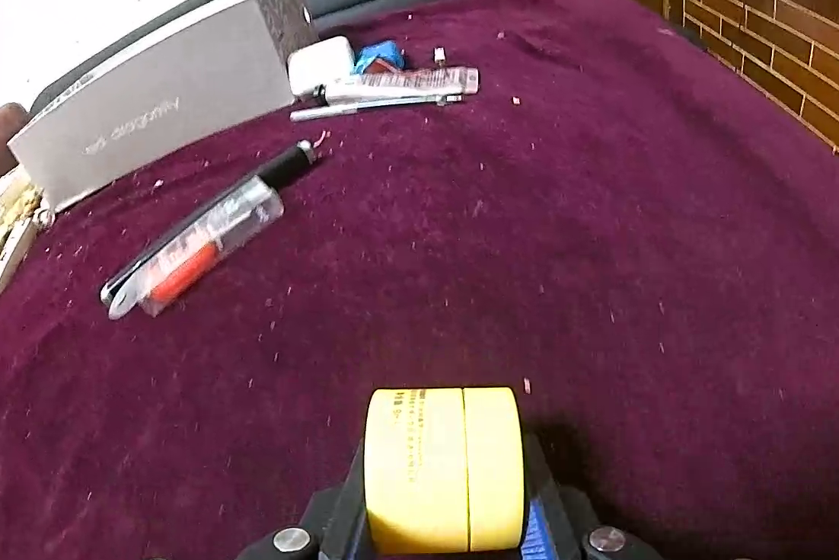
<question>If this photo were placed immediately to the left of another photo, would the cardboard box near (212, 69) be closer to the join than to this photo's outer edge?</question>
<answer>No</answer>
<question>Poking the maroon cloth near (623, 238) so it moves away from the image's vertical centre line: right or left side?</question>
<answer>Left</answer>
